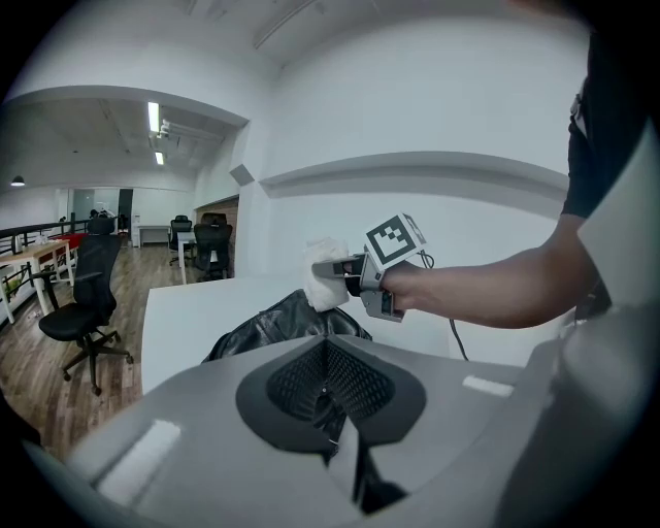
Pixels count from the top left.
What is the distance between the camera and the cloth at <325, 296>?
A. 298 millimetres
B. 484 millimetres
A. 298 millimetres
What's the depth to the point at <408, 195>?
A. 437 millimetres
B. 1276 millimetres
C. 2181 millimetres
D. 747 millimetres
D. 747 millimetres
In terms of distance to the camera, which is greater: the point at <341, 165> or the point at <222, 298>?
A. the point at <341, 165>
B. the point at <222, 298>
A. the point at <341, 165>
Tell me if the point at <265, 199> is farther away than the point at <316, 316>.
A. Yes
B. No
A. Yes
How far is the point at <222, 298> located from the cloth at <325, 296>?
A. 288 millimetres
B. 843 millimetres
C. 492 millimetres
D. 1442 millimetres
C. 492 millimetres
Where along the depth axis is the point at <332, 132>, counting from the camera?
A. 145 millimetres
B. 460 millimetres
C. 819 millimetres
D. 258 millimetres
C. 819 millimetres
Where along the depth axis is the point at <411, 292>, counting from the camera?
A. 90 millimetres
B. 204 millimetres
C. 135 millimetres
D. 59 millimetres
B. 204 millimetres
